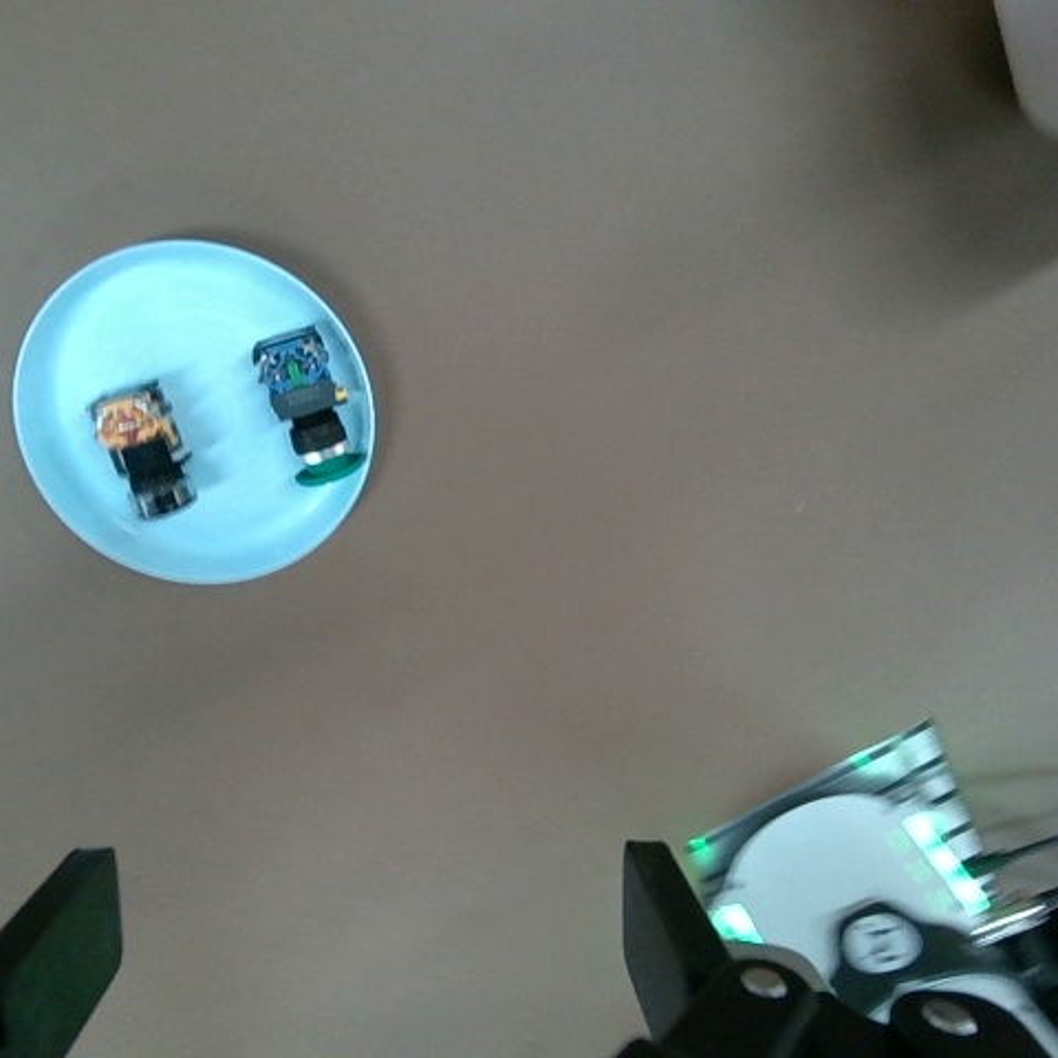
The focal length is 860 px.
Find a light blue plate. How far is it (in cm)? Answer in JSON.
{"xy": [175, 314], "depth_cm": 43.9}
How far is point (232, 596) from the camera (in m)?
0.511
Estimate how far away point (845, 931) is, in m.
0.550
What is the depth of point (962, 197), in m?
0.459
